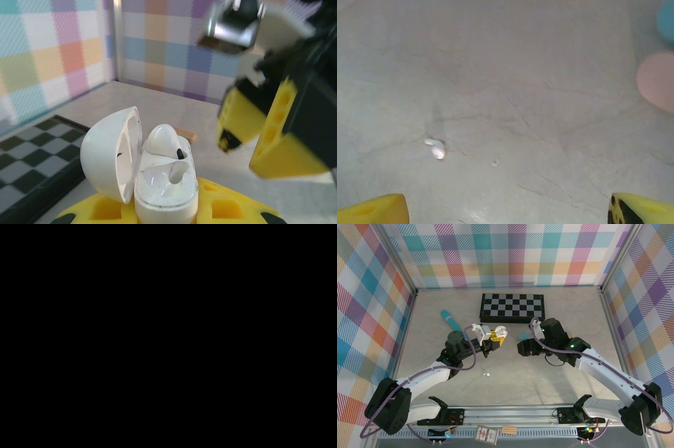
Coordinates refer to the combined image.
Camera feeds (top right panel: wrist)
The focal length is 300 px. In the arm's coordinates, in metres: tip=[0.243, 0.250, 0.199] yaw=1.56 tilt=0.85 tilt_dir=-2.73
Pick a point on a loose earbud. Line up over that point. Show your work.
Loose earbud: pixel (436, 149)
Spot straight below the gripper: (599, 194)
Offset right in the image: about -0.170 m
Offset up in the image: about 0.048 m
Image right, in the arm's axes = (cos(yaw), sin(yaw)) = (cos(1.56), sin(1.56)) = (0.011, 1.000)
Image up, in the arm's axes = (-sin(yaw), cos(yaw)) = (-1.000, 0.011)
Move = offset right * image right + offset up * image up = -0.170 * (0.011, 1.000) + 0.048 * (-1.000, 0.011) = (-0.050, -0.169) m
Goal = tip + move = (0.243, 0.250) + (-0.050, -0.169) = (0.193, 0.081) m
Distance to move = sqrt((-0.050)^2 + (-0.169)^2) = 0.176 m
Already lined up (within 0.02 m)? 0.176 >= 0.02, so no
